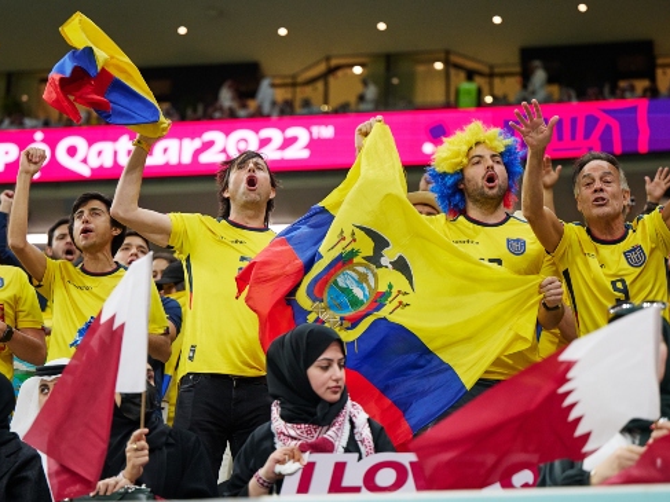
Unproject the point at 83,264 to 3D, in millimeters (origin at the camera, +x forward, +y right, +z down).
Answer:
(5975, -1294, 71)

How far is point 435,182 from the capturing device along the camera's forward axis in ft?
19.0

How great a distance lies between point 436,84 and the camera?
17484 millimetres

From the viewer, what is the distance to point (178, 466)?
14.7ft

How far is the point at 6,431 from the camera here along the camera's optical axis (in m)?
4.68

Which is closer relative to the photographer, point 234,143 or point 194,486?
point 194,486

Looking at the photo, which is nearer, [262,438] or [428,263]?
[262,438]

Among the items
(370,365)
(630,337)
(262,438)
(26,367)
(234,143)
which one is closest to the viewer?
(630,337)

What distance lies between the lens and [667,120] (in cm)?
1436

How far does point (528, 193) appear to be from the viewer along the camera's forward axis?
510cm

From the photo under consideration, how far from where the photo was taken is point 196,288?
210 inches

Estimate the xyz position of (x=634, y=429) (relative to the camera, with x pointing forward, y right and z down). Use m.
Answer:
(3.50, 0.89, 0.53)

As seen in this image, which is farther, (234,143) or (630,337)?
(234,143)

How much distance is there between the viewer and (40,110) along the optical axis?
58.9ft

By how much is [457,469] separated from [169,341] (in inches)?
99.4

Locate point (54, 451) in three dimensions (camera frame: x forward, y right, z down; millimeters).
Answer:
(3842, -928, 665)

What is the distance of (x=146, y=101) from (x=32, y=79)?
15.5 metres

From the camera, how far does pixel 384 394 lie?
16.5ft

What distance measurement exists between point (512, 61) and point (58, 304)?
15279 mm

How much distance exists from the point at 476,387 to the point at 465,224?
2.66 feet

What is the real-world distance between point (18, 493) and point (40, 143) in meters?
11.7

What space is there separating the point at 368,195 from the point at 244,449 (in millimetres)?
1558

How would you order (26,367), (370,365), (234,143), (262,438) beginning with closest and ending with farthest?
(262,438) < (370,365) < (26,367) < (234,143)
